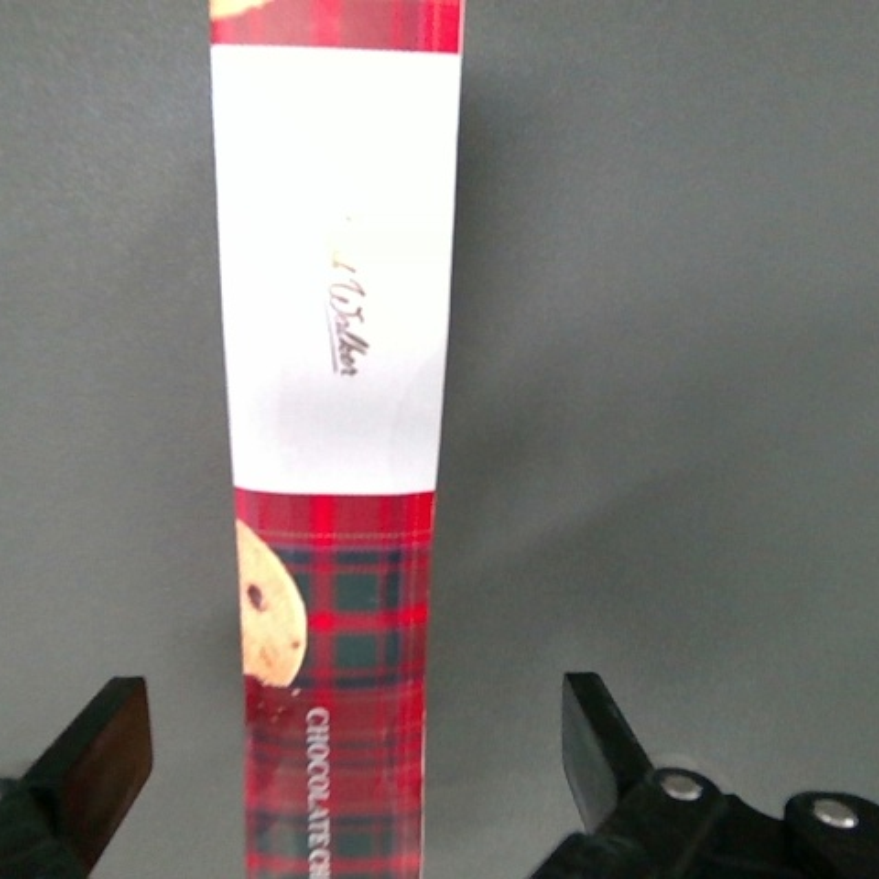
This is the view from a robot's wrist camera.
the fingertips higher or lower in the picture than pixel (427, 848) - higher
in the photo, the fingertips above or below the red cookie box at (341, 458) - below
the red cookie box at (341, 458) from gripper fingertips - 2.3 inches
